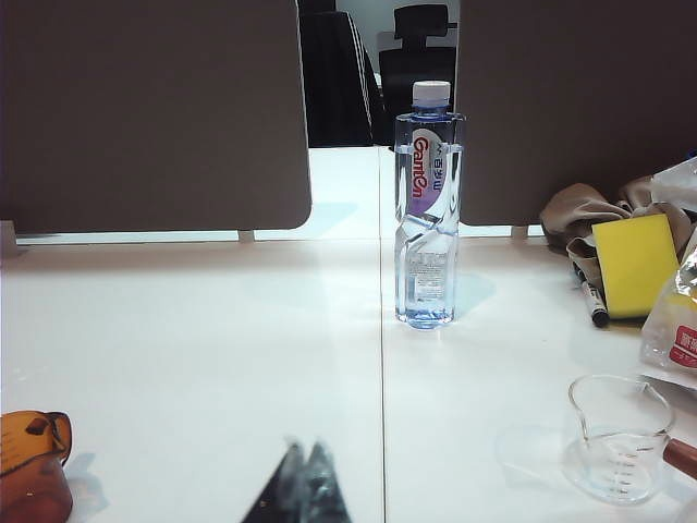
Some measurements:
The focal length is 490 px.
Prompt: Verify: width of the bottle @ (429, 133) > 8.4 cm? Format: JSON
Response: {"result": false}

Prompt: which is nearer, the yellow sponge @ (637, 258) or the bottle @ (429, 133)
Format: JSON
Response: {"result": "bottle"}

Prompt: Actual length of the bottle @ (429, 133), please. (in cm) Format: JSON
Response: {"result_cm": 23.4}

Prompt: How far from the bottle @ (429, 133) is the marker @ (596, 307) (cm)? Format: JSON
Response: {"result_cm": 24.8}

